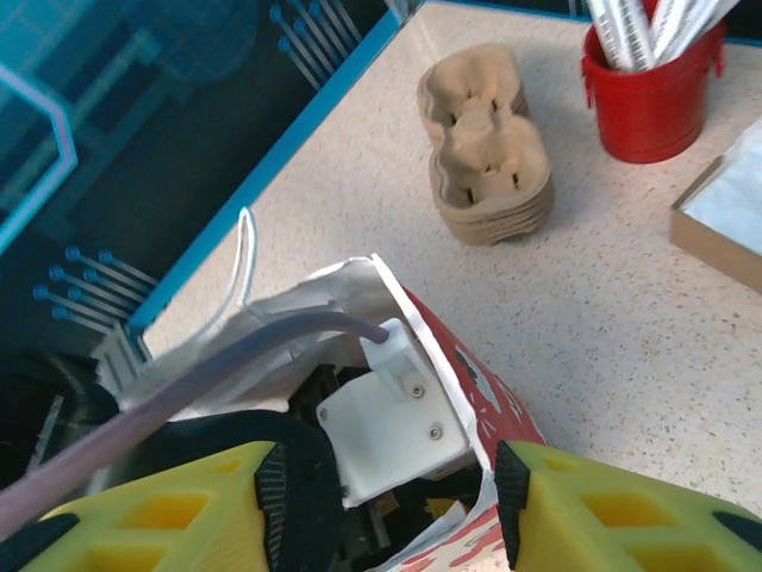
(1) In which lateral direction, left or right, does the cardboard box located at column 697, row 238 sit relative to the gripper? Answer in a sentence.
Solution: The lateral correction needed for the cardboard box located at column 697, row 238 is to the right.
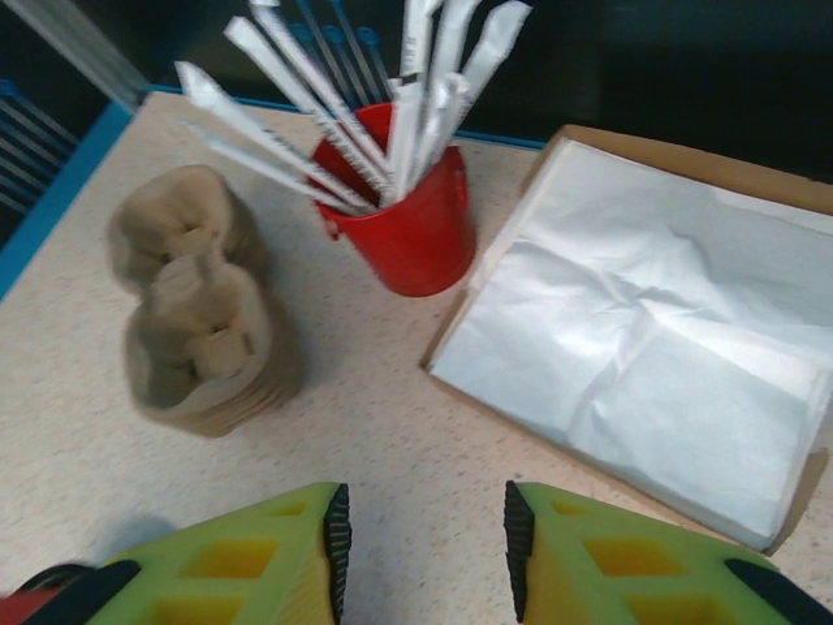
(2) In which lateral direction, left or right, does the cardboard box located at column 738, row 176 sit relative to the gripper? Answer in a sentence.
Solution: The lateral correction needed for the cardboard box located at column 738, row 176 is to the right.
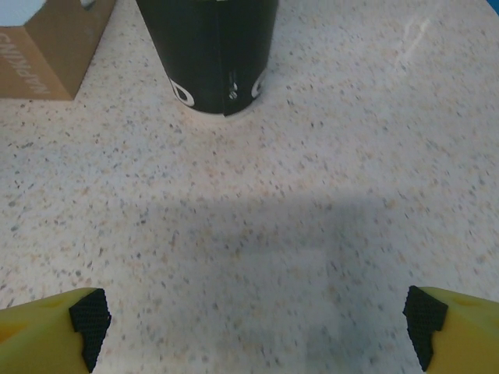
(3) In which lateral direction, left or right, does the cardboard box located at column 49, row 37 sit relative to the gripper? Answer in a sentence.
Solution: The lateral correction needed for the cardboard box located at column 49, row 37 is to the left.
